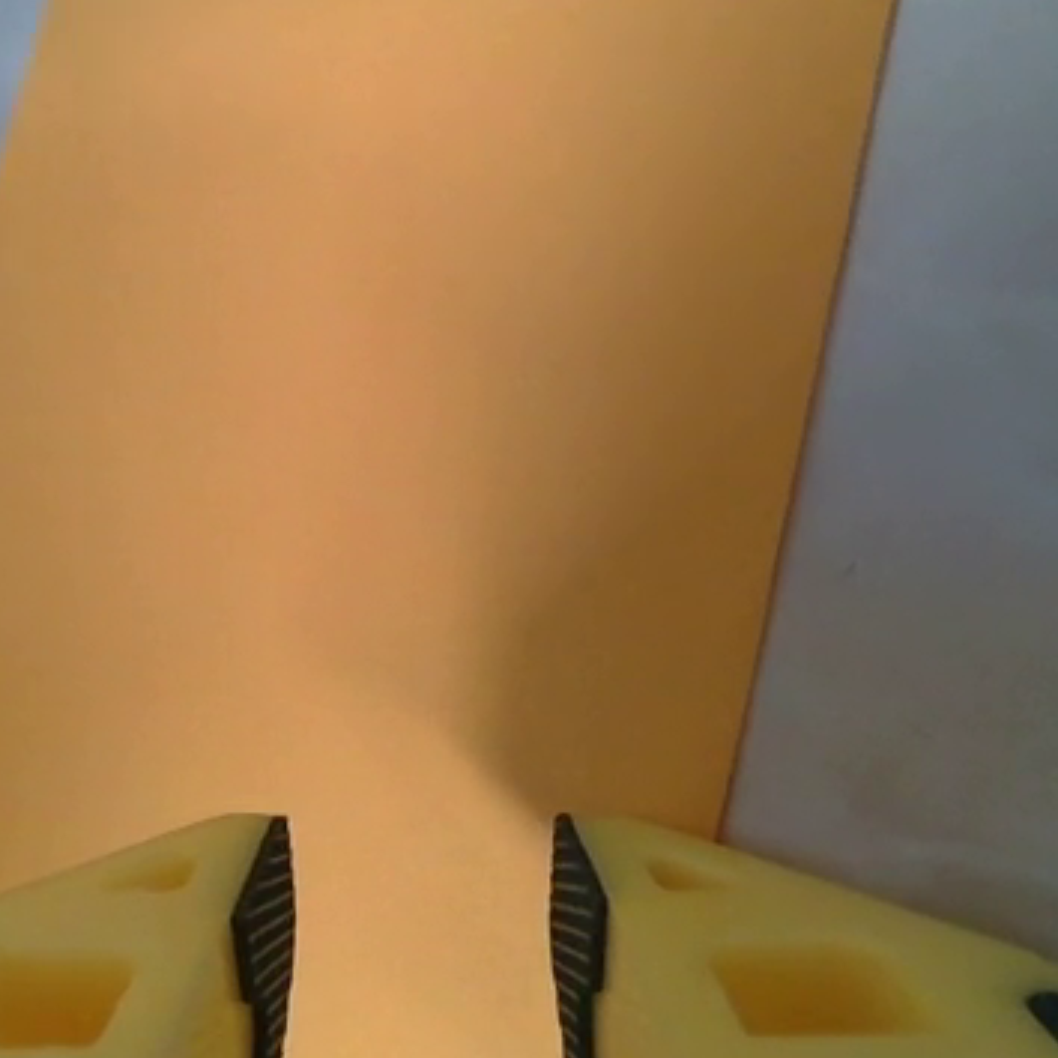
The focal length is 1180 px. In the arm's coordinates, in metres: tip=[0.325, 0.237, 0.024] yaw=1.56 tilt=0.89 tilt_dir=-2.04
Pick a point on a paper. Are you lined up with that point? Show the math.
Paper: pixel (419, 297)
Spot straight below the gripper: (535, 825)
Gap right in the picture ≈ -0.012 m
Gap up in the picture ≈ 0.045 m
Picture right, in the arm's axes = (cos(yaw), sin(yaw)) = (cos(1.56), sin(1.56)) = (0.011, 1.000)
Picture up, in the arm's axes = (-sin(yaw), cos(yaw)) = (-1.000, 0.011)
Move = gap right × picture right + gap up × picture up = -0.012 × (0.011, 1.000) + 0.045 × (-1.000, 0.011) = (-0.045, -0.012) m
New position = tip + move = (0.325, 0.237) + (-0.045, -0.012) = (0.280, 0.225) m
Distance to move = √((-0.045)² + (-0.012)²) = 0.047 m
Lined up (within 0.02 m)? 0.047 ≥ 0.02, so no
